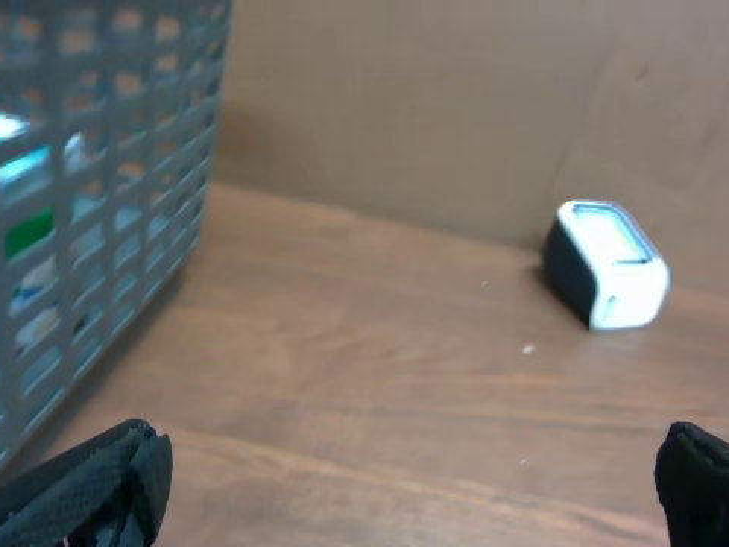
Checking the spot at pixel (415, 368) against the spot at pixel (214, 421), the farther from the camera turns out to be the spot at pixel (415, 368).
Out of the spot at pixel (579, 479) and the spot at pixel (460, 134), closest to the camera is the spot at pixel (579, 479).
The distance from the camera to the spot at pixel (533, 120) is 55 centimetres.
